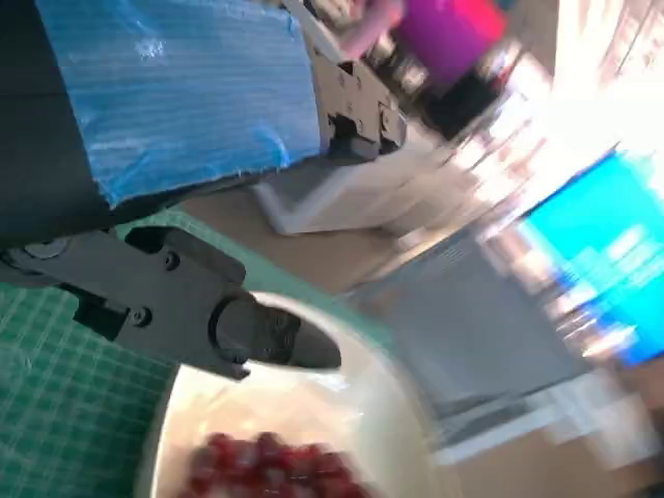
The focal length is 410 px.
The z-distance from the camera to point (530, 243) is 1.2 metres.
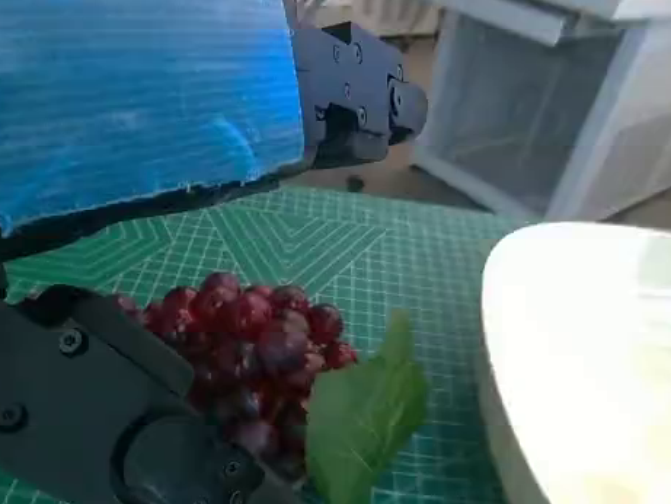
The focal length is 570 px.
The z-distance from the camera to point (630, 123) is 1.9 metres.
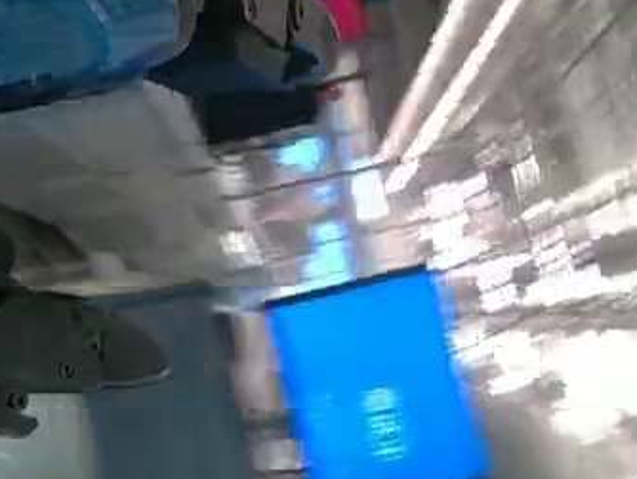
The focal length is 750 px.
The z-distance from the camera to point (580, 58) is 4.1 metres.
